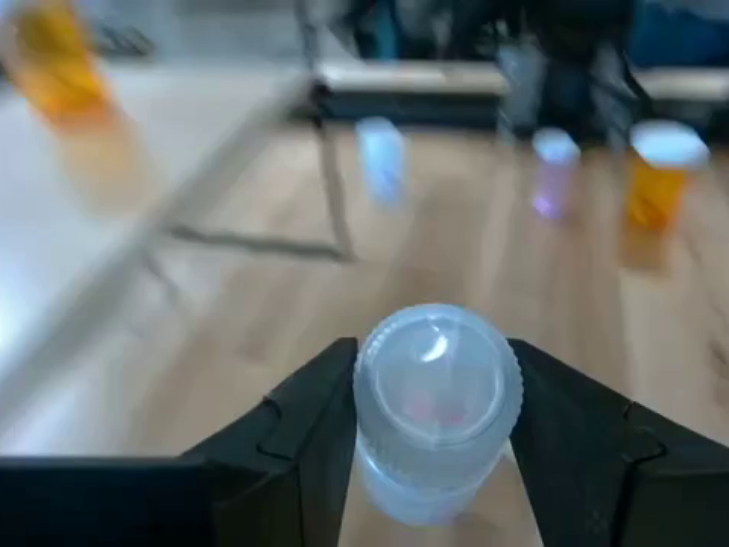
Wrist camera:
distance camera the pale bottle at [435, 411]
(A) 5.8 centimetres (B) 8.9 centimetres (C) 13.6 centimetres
B
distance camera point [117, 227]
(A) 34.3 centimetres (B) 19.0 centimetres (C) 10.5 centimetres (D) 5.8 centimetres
B
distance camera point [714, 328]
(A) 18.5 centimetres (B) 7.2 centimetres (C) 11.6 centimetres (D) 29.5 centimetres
D
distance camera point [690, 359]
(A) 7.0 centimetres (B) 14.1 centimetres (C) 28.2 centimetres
C
